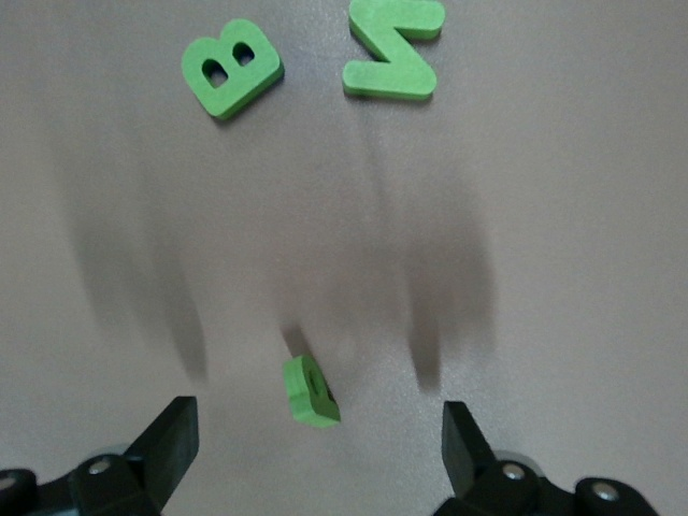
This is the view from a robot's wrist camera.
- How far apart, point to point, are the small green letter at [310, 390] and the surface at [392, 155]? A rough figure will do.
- Around 9cm, point to point.
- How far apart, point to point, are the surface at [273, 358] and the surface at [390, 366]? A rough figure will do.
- Around 5cm, point to point.
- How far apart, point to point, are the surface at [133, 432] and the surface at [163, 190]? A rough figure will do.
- Around 10cm, point to point.
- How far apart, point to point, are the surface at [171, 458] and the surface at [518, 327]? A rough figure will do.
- Around 13cm, point to point.
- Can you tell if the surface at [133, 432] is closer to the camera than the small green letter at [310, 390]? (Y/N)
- N.
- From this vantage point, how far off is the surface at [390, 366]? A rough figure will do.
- Roughly 17cm from the viewpoint.
